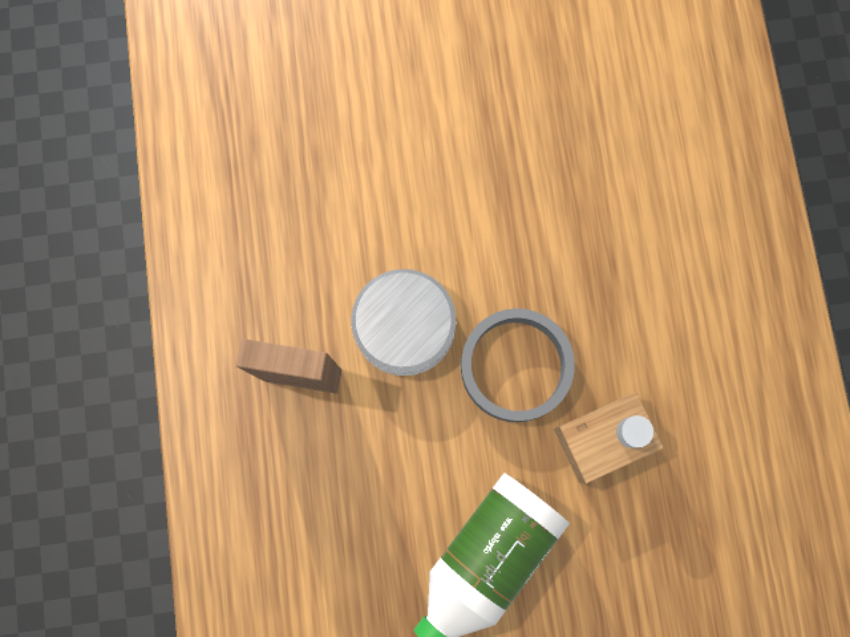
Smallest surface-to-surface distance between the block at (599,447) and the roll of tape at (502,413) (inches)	0.5
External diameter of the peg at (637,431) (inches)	1.0
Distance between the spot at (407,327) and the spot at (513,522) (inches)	6.8
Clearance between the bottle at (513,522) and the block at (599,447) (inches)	1.3
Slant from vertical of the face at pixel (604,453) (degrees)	90
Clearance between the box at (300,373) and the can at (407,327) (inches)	0.8
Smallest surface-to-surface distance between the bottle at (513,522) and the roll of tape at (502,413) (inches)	1.7
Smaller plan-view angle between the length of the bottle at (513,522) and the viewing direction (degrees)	42
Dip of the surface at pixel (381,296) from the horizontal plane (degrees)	0
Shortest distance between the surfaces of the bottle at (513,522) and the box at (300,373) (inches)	5.8
